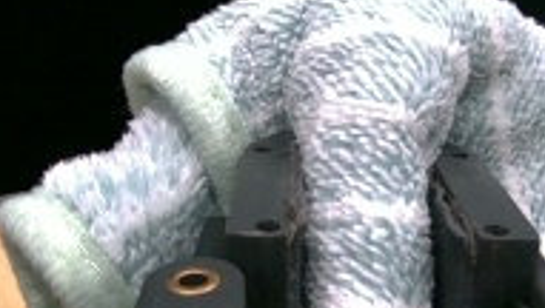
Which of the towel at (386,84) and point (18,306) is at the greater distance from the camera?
Point (18,306)
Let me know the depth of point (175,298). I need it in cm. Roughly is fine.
7 cm
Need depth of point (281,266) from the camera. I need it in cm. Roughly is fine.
7 cm
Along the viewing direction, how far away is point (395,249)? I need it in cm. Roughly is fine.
8 cm
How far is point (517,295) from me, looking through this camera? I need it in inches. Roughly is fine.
3 in
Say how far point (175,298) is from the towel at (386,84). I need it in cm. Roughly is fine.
4 cm
